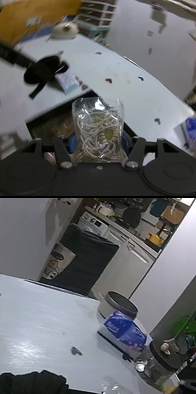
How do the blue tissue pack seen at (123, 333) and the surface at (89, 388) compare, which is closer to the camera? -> surface at (89, 388)
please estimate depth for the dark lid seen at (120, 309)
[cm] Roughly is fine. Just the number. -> 67
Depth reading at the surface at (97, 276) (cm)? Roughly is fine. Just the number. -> 158
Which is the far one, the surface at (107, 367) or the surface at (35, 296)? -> surface at (35, 296)
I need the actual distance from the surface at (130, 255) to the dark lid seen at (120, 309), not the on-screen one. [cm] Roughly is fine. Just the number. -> 177
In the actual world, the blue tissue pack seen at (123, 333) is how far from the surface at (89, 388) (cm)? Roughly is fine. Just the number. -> 20
